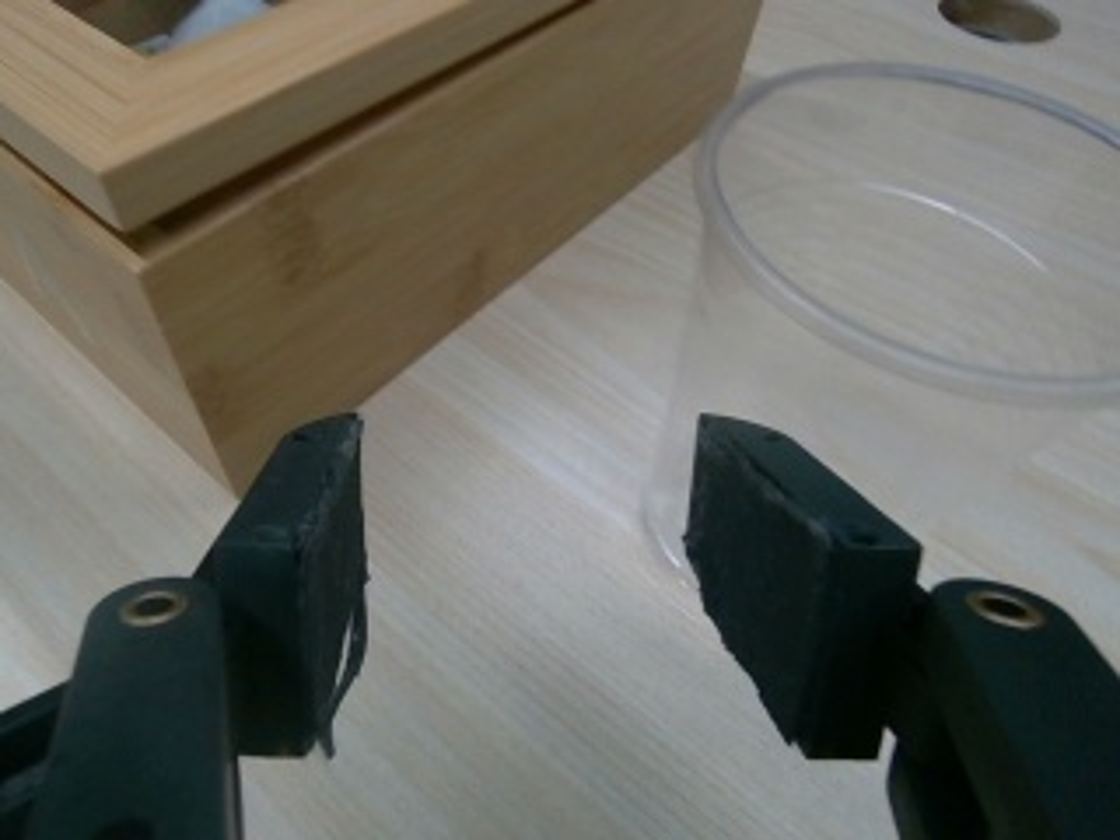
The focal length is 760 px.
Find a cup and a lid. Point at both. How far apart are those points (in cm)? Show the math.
Cup: pixel (950, 288), depth: about 12.4 cm
Lid: pixel (138, 127), depth: about 11.7 cm
Difference in the image plane: about 13.3 cm
Depth difference = 12.4 - 11.7 = 0.7 cm
Total distance = sqrt(difference in the image plane^2 + depth difference^2) = sqrt(13.3^2 + 0.7^2) = 13.3 cm
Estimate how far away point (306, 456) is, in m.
0.086
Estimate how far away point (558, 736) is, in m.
0.151
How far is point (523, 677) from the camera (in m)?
0.158
